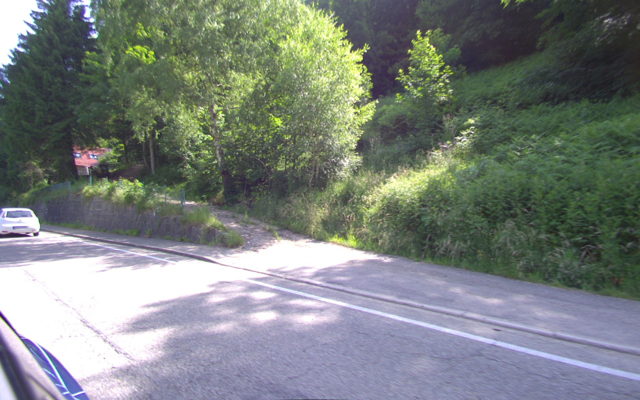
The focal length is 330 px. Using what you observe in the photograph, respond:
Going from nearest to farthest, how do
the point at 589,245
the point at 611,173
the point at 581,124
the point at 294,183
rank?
the point at 589,245 → the point at 611,173 → the point at 581,124 → the point at 294,183

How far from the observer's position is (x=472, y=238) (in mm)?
7893

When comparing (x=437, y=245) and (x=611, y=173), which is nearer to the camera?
(x=611, y=173)

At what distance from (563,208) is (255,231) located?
915 centimetres

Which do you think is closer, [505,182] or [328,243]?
[505,182]

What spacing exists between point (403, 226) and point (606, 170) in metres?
4.52

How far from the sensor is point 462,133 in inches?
635

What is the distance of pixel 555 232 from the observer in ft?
21.4

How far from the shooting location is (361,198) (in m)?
12.5

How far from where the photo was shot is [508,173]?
812cm

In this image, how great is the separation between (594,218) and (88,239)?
59.8 ft

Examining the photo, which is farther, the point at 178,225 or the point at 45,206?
the point at 45,206

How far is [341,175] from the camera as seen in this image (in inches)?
656

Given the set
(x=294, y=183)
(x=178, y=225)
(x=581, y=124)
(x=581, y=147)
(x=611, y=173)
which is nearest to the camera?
(x=611, y=173)

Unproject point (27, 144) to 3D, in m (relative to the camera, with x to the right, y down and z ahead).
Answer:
(-25.71, -4.75, 29.69)

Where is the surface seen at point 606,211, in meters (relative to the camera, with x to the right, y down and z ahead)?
(5.29, 0.22, 6.04)

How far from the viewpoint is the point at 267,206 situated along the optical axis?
15567mm

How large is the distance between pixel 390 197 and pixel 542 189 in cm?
451

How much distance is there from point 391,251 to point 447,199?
7.01ft

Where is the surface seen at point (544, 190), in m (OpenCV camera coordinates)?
(5.11, -0.17, 7.41)

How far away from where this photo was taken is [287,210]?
46.3 ft

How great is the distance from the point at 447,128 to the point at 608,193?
11.9 meters

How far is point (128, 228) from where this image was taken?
16533mm
